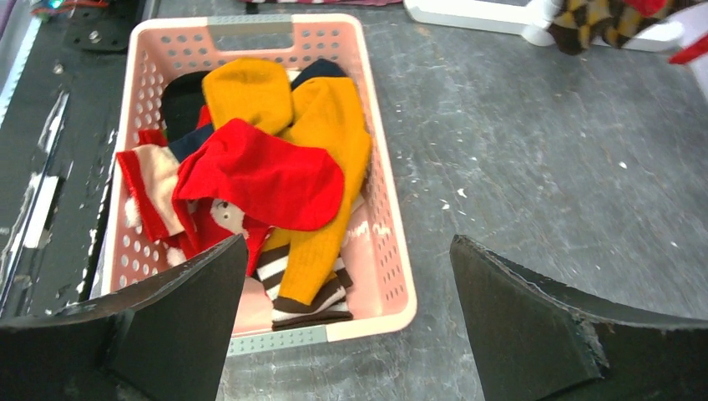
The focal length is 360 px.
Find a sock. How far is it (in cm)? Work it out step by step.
Location: (246, 85)
Edge pixels: (204, 96), (290, 96)
Apparent span = 290 - 204 = 86 px
Actual span ~ 8.3 cm
Depth = focal length * actual span / apparent span = 360 * 8.3 / 86 = 34.7 cm
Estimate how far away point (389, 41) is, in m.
0.457
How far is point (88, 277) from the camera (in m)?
0.318
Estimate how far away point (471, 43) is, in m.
0.468
